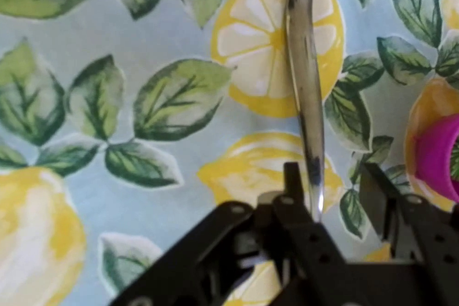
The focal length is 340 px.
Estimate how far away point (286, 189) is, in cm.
13.9
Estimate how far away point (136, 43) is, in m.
0.152
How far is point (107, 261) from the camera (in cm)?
16.1
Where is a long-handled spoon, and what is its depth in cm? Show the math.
Pixel: (310, 100)
Edge pixels: (295, 104), (322, 101)
Span in the image = √((322 - 295)² + (104 - 101)²) = 27 px
Real span ≈ 1.5 cm
Distance = focal length · real span / span in the image = 340 · 1.5 / 27 = 18.9 cm
